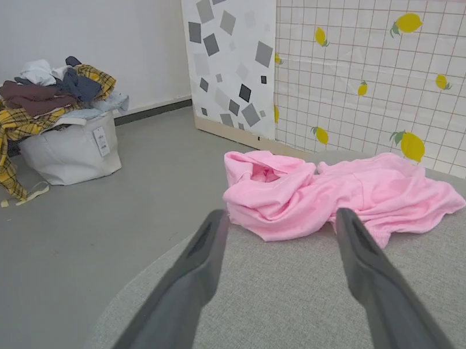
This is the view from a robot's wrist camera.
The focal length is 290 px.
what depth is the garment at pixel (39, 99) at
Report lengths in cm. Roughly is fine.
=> about 94 cm
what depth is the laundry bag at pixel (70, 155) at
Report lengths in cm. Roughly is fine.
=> about 110 cm
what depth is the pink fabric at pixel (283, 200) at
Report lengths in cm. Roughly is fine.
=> about 32 cm
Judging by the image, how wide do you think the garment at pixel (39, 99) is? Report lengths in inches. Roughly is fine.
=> about 4 in
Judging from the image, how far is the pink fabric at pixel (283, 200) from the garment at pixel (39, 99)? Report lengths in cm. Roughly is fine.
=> about 106 cm
